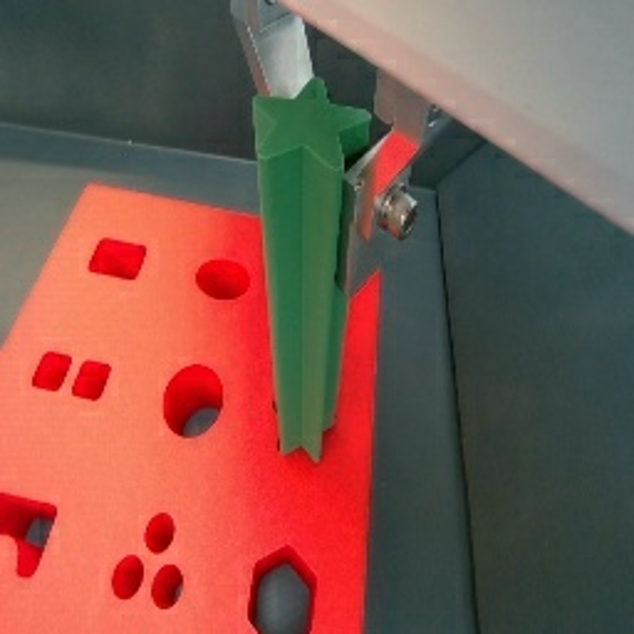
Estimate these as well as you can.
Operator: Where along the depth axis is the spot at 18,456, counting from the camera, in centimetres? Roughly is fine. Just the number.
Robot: 21
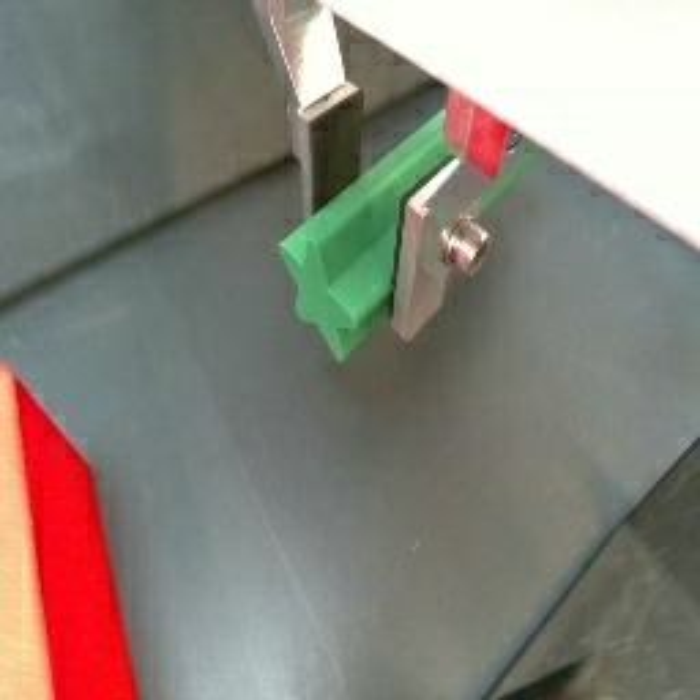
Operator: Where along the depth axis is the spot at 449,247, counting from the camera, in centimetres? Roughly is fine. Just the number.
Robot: 11
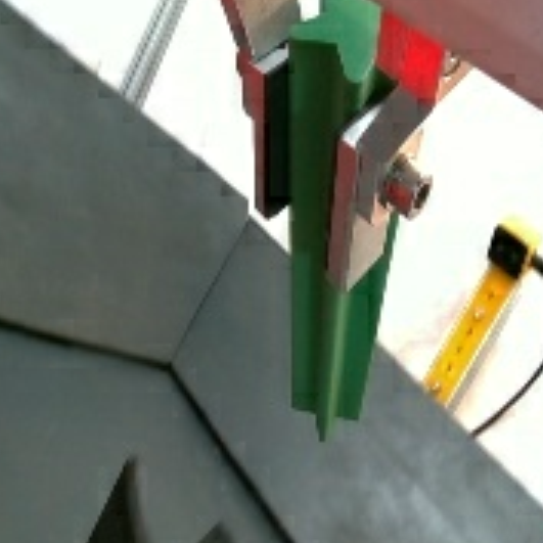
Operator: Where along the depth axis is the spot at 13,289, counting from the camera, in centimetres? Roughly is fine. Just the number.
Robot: 39
